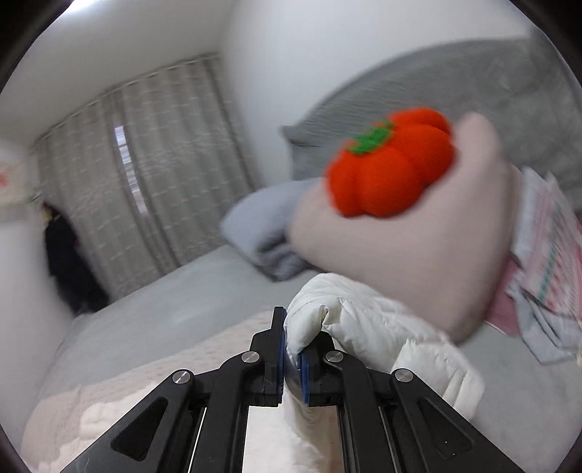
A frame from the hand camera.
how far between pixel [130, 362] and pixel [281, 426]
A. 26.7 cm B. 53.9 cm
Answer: B
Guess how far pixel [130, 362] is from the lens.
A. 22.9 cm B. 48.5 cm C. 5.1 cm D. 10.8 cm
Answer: B
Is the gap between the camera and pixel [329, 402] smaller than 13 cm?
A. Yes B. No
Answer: A
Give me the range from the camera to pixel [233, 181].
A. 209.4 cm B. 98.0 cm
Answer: A
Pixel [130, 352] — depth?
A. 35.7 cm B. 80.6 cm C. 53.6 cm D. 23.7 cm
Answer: C
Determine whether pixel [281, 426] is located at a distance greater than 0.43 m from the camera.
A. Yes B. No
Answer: B
